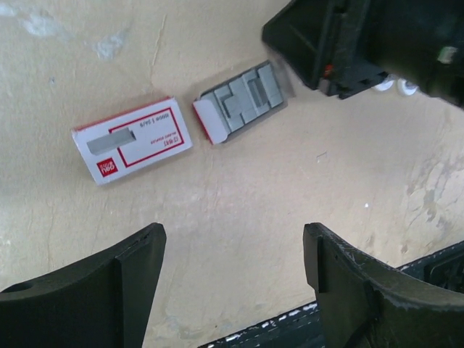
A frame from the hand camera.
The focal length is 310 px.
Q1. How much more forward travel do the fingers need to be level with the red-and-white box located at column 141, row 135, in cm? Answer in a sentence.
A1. I'd say 7.7cm.

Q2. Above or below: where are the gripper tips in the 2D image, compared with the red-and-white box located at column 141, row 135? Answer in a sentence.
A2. In the 2D image, the gripper tips are below the red-and-white box located at column 141, row 135.

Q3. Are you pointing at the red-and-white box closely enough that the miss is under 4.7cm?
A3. no

